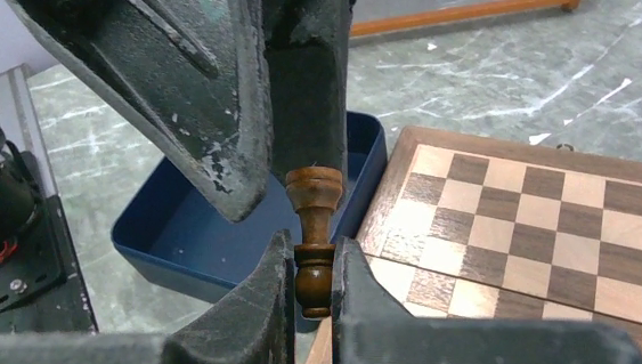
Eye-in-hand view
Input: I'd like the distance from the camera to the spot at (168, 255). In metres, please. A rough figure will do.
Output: The camera is 0.45 m from the spot at (168, 255).
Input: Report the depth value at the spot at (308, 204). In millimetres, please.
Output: About 143 mm.
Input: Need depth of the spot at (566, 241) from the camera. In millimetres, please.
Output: It's about 358 mm away.
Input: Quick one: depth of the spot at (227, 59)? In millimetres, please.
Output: The spot at (227, 59) sits about 123 mm away.
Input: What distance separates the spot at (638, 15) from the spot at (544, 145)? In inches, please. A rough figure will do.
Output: About 9 in.
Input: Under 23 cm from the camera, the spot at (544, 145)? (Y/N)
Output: N
